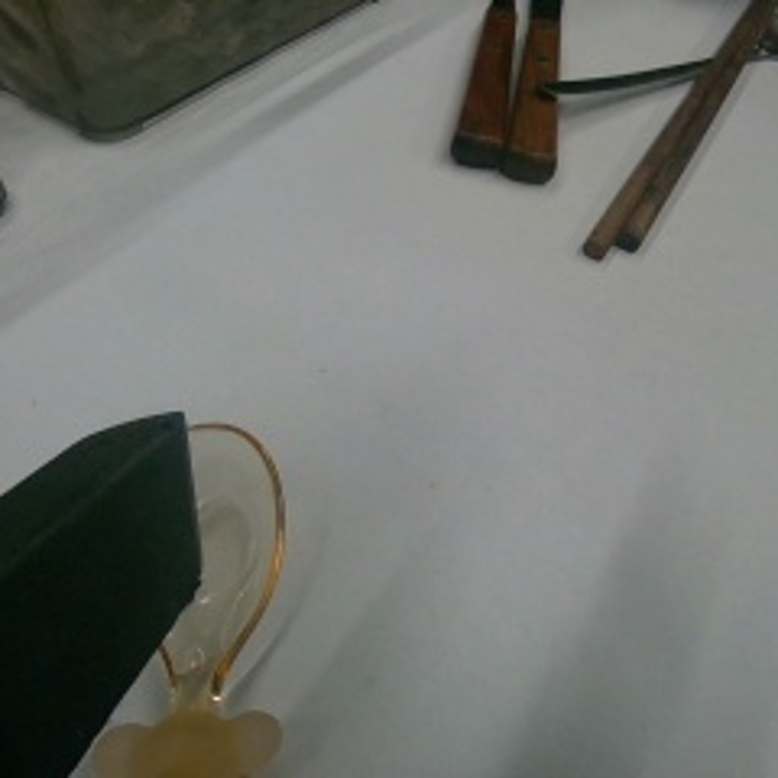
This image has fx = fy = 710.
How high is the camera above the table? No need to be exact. Around 0.13 meters.
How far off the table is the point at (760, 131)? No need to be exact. Around 0.00 meters.
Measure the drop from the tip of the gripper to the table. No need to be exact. Around 0.04 meters.
